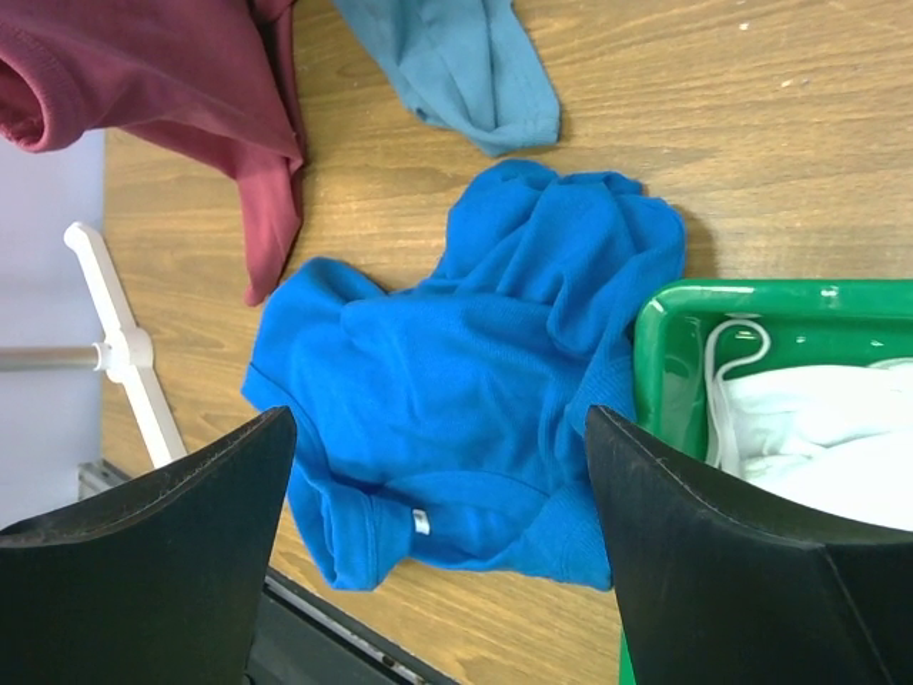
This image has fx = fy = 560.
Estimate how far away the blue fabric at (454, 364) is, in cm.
32.5
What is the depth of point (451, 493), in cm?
33.5
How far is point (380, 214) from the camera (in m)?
0.380
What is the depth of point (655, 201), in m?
0.249
